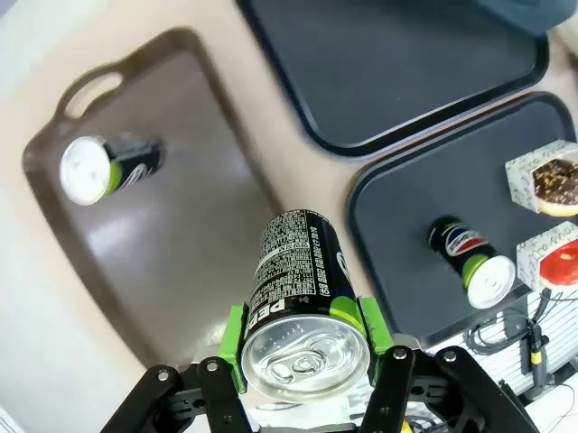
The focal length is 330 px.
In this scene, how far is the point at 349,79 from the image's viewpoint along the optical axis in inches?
12.18

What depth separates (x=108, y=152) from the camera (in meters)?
0.23

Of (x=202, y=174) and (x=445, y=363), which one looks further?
(x=202, y=174)

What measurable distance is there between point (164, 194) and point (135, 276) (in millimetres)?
123

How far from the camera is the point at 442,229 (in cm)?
33.3

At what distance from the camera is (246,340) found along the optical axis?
0.12 m

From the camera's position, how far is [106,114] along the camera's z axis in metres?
0.32

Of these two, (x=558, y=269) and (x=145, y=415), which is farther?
(x=558, y=269)

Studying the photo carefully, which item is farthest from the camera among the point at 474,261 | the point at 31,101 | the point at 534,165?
the point at 31,101

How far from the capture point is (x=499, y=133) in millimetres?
319

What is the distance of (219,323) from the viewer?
0.41m

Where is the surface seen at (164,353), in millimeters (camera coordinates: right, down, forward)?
(-182, 194, 430)

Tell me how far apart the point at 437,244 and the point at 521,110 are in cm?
20.0

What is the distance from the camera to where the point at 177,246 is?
37.3 cm

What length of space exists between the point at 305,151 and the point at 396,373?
0.27 metres

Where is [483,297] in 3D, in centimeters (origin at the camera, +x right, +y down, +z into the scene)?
(17.8, 7.0, 25.7)

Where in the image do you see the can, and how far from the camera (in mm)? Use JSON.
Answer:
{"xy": [294, 288], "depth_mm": 135}

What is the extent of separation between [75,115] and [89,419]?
0.62 metres
